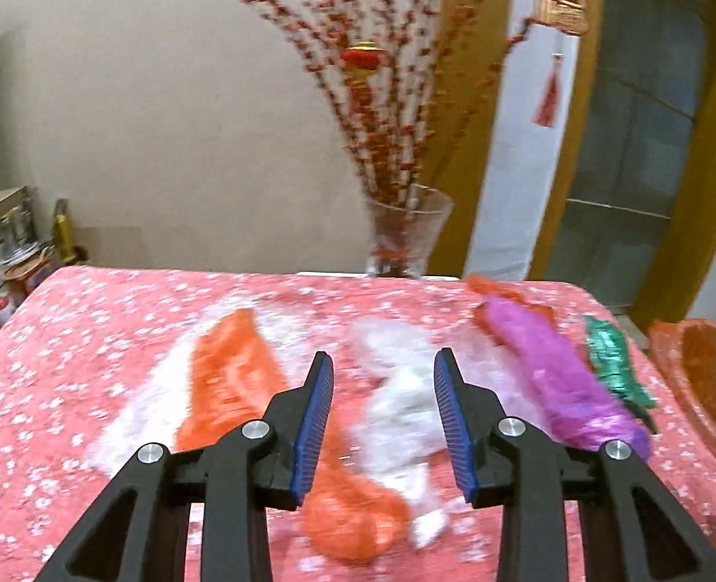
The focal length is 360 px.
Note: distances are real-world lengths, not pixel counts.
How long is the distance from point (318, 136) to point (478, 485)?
2.632ft

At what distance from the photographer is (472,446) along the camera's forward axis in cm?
7.3

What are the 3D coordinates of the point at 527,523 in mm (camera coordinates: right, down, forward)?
(28, 41, 47)

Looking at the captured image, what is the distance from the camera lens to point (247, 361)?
0.678ft

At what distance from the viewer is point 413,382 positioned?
0.217 m

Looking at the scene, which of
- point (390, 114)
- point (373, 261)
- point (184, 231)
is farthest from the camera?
point (184, 231)

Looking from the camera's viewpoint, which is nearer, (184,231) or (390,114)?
(390,114)

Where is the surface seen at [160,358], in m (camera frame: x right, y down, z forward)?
(-0.160, 0.056, 0.258)

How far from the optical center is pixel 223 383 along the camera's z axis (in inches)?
7.59

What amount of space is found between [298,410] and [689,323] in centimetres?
49.7

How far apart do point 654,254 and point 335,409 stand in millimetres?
1822

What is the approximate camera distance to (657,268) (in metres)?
1.295

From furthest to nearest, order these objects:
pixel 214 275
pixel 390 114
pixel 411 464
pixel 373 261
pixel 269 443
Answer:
pixel 373 261
pixel 390 114
pixel 214 275
pixel 411 464
pixel 269 443

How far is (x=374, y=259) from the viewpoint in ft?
1.842

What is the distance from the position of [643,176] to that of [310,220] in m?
1.352

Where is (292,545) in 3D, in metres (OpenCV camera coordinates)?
(-0.037, 0.135, 0.155)

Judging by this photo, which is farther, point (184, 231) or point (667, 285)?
point (667, 285)

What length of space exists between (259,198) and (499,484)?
0.854 metres

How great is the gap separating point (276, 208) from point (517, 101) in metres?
0.636

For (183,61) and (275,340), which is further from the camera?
(183,61)

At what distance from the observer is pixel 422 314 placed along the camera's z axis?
1.113ft

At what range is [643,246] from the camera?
50.67 inches

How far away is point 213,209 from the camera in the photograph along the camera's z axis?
837mm
